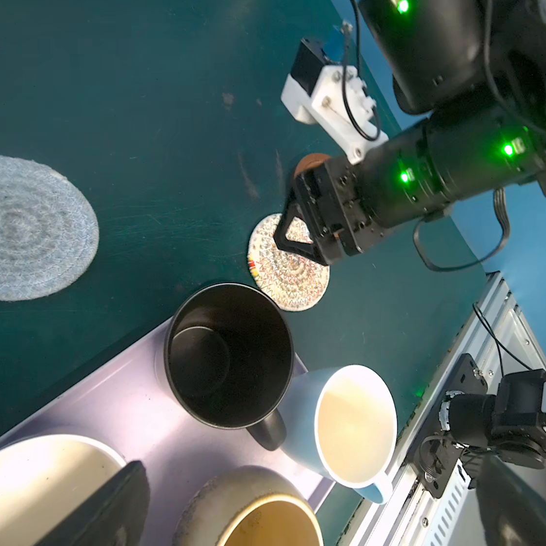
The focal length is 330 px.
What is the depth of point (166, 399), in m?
0.274
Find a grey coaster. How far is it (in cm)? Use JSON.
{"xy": [1, 223], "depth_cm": 23.7}
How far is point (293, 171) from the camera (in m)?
0.405
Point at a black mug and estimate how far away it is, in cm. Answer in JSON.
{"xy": [229, 341], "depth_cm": 30.1}
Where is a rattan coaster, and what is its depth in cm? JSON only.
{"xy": [291, 278], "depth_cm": 36.8}
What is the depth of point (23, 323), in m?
0.235
